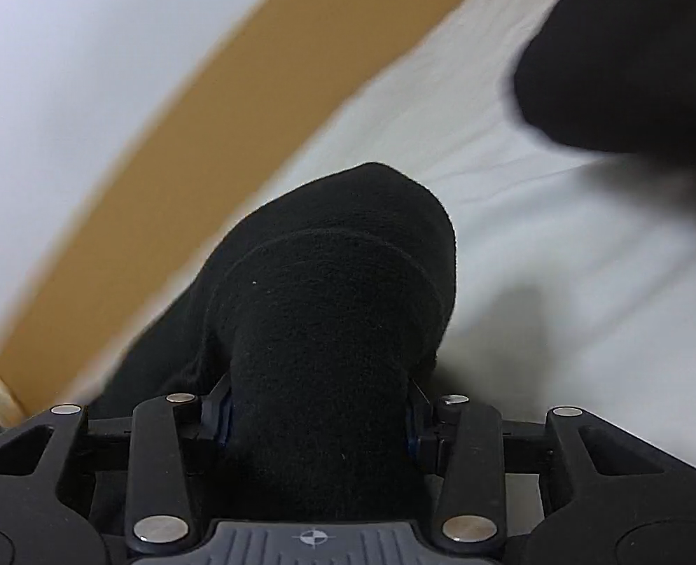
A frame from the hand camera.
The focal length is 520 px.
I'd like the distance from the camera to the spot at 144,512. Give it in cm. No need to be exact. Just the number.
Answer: 6
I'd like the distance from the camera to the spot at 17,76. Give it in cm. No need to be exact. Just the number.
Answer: 65
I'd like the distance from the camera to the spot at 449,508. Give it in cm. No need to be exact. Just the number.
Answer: 7
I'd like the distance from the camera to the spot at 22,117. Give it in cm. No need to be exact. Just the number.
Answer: 68
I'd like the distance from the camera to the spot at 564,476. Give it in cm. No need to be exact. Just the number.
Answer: 8
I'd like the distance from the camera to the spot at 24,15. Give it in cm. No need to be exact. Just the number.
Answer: 62
